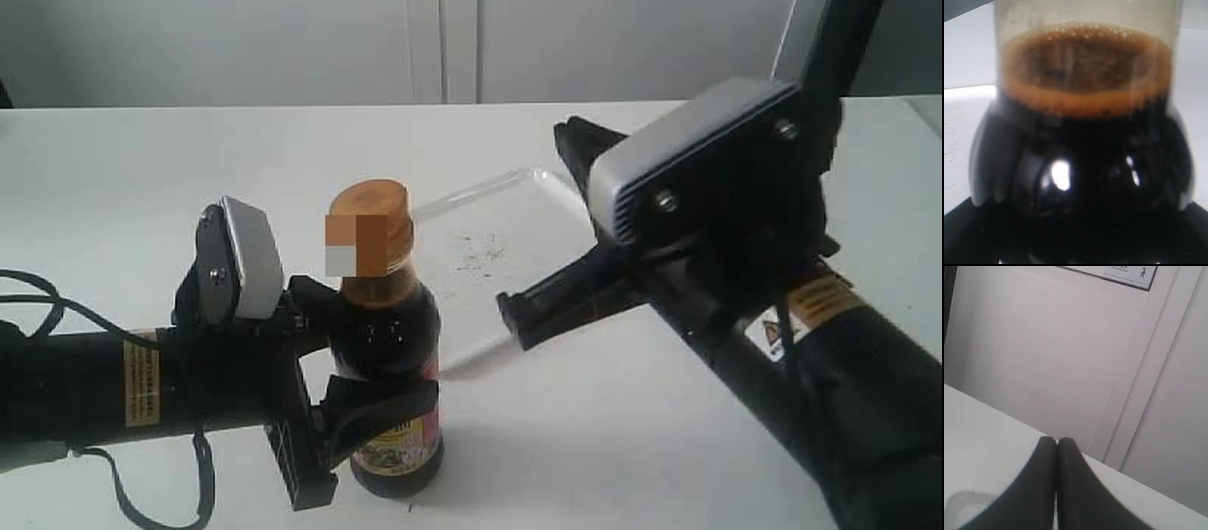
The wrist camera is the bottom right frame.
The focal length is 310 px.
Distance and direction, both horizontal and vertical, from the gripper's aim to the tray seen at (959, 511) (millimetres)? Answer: Left: 130 mm and down: 244 mm.
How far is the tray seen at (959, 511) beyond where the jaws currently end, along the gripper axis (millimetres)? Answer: 232 mm.
